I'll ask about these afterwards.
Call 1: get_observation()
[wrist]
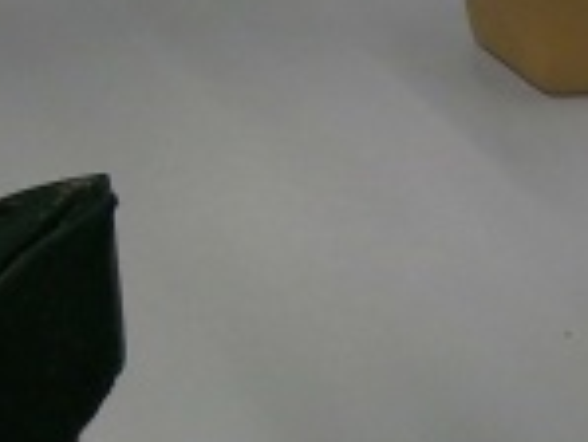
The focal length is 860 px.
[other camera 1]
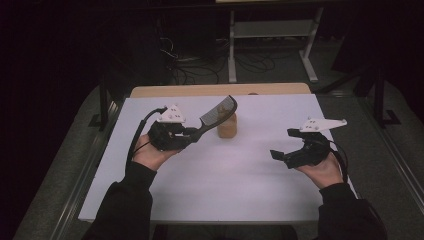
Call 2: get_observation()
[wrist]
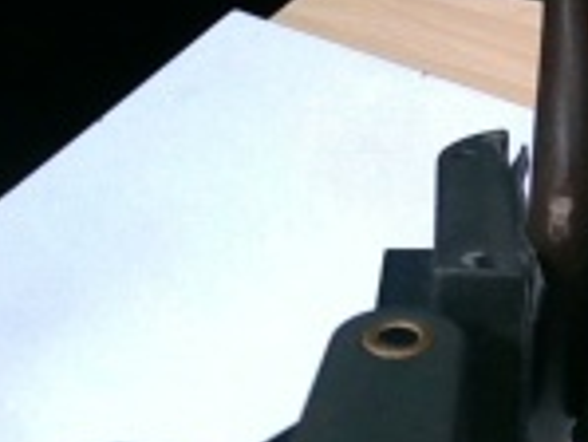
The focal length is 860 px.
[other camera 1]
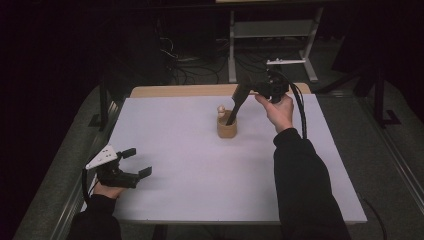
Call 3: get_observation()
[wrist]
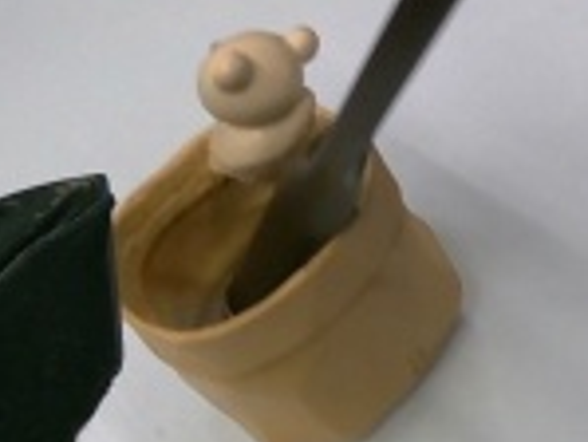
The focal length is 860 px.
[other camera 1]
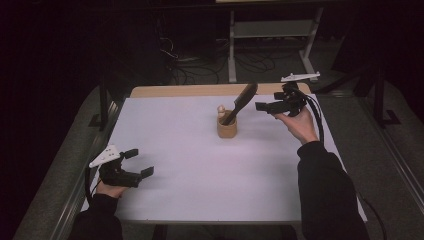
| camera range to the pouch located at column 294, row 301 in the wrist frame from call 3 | 21 cm |
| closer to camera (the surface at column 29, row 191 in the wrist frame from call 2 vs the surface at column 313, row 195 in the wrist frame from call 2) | the surface at column 313, row 195 in the wrist frame from call 2 |
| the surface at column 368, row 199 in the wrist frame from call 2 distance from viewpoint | 42 cm |
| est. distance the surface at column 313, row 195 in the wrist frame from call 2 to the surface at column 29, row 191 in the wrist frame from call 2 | 21 cm |
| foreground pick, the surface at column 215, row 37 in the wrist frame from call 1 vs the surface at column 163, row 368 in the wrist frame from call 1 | the surface at column 163, row 368 in the wrist frame from call 1 |
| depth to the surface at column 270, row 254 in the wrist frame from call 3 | 21 cm |
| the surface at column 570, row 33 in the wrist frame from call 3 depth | 33 cm |
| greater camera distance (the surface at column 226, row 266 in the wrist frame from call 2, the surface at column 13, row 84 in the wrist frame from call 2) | the surface at column 13, row 84 in the wrist frame from call 2 |
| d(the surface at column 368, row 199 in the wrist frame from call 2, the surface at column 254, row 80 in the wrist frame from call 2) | 16 cm |
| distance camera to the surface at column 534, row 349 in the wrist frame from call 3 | 26 cm |
